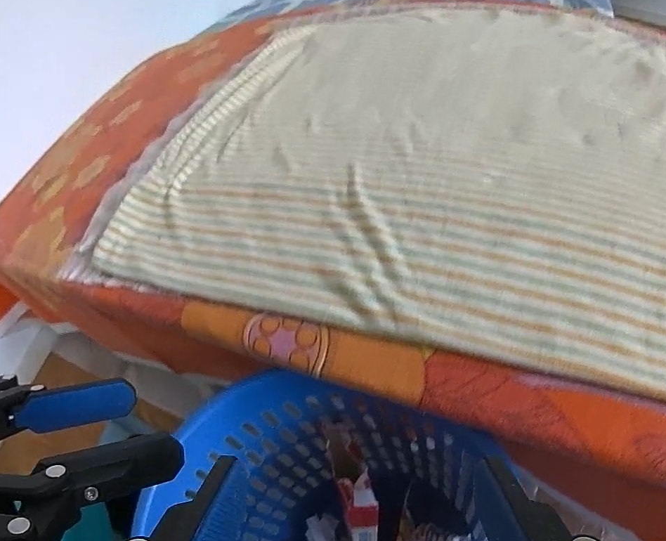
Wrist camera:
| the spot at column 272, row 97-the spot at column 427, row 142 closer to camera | the spot at column 427, row 142 |
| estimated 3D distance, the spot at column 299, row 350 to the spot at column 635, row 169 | 25.1 centimetres |
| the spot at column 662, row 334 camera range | 16.8 centimetres |
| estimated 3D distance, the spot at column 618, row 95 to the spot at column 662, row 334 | 24.1 centimetres |
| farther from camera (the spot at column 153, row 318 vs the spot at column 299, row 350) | the spot at column 153, row 318 |
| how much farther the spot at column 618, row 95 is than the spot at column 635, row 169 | 5.7 centimetres |
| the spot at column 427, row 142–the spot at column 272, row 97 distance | 19.5 centimetres |
